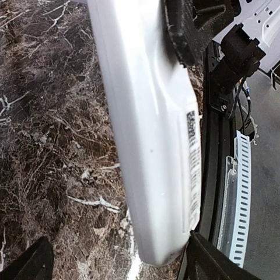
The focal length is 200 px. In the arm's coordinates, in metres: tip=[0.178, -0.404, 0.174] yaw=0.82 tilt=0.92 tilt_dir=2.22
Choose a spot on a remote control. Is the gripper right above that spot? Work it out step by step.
Remote control: at (150, 134)
Going straight down, the gripper lands at: (120, 246)
Gap right in the image ≈ -0.002 m
Gap up in the image ≈ 0.035 m
Image right, in the arm's axes = (cos(yaw), sin(yaw)) = (cos(0.82), sin(0.82)) = (0.682, 0.731)
Image up, in the arm's axes = (-sin(yaw), cos(yaw)) = (-0.731, 0.682)
Move = gap right × image right + gap up × image up = -0.002 × (0.682, 0.731) + 0.035 × (-0.731, 0.682) = (-0.027, 0.022) m
New position = tip + move = (0.178, -0.404) + (-0.027, 0.022) = (0.151, -0.382) m
Distance to move = √((-0.027)² + 0.022²) = 0.035 m
Lined up (within 0.02 m)? 0.035 ≥ 0.02, so no
